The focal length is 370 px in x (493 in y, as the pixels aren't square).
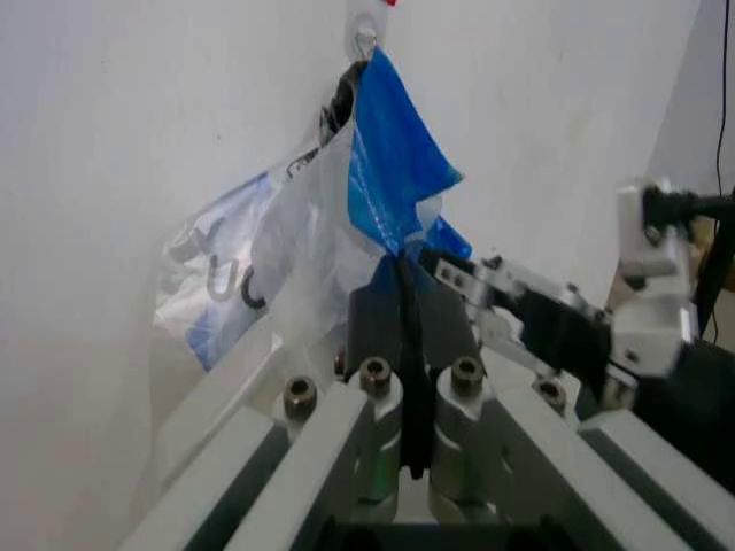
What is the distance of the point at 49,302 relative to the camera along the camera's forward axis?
310 millimetres

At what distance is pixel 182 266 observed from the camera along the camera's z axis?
1.041ft

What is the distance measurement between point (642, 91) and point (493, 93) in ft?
0.902

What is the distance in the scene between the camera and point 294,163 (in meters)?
0.338

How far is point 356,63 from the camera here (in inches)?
13.92

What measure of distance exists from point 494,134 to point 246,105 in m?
0.292

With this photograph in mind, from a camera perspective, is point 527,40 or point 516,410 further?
point 527,40

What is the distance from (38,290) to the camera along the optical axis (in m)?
0.305

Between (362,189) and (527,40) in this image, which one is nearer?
(362,189)

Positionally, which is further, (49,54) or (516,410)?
(49,54)

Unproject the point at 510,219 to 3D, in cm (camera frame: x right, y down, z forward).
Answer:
(19.4, -6.0, 50.2)

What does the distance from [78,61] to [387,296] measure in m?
0.305

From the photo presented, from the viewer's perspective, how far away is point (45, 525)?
35.4 cm

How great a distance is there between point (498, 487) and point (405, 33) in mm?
372

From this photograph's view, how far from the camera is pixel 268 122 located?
34.4 cm

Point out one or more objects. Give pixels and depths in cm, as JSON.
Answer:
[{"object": "wall hook", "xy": [364, 36], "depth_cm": 35.9}]

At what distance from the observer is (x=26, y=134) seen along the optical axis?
0.277 m

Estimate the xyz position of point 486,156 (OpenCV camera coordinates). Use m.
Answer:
(0.148, -0.113, 0.458)
